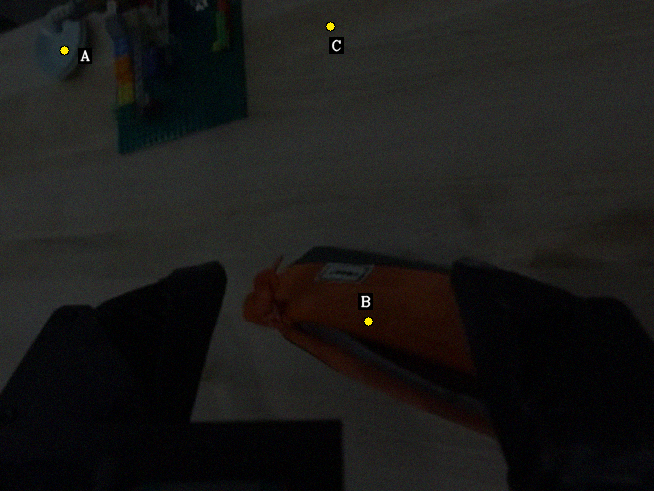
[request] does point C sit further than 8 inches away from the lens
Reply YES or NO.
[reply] YES
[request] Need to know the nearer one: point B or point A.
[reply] Point B
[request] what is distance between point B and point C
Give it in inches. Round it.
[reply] 10 inches
